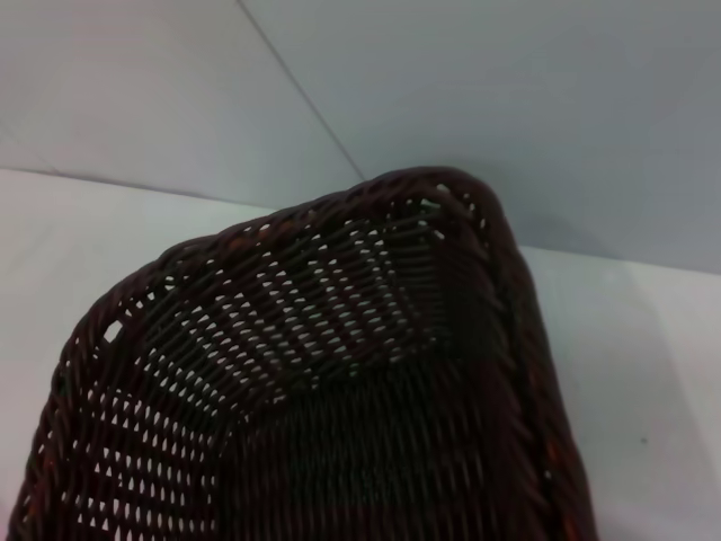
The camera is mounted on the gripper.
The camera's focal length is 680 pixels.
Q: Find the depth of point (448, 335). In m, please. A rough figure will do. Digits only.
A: 0.34
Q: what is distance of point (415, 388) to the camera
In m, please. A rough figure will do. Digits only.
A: 0.34
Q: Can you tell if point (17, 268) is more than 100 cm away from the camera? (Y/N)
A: N.
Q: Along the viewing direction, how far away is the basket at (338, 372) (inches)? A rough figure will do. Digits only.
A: 14
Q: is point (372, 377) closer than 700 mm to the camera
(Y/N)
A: Y.
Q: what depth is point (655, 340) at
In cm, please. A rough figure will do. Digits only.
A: 32
